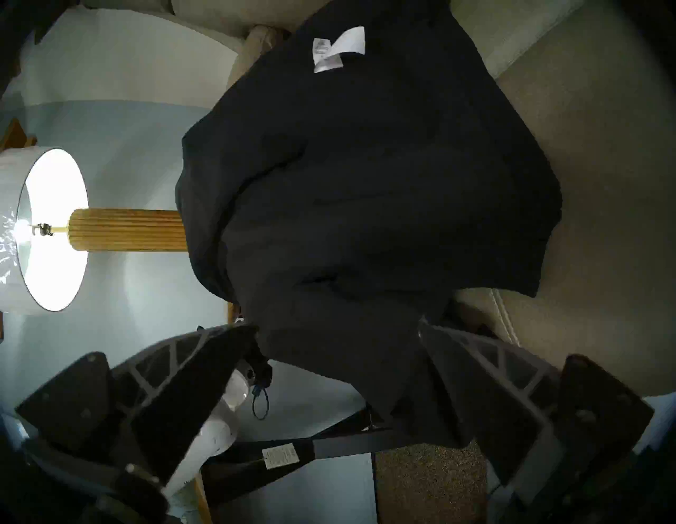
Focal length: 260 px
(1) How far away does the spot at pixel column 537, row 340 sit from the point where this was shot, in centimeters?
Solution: 15 centimeters or so.
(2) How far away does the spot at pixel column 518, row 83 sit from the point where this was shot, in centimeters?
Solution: 14 centimeters or so.
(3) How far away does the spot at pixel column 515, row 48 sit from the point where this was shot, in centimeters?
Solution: 15 centimeters or so.
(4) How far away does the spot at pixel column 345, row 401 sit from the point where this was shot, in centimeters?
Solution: 114 centimeters or so.
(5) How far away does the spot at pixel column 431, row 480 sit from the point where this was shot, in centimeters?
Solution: 79 centimeters or so.
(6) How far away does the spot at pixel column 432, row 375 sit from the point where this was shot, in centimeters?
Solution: 19 centimeters or so.
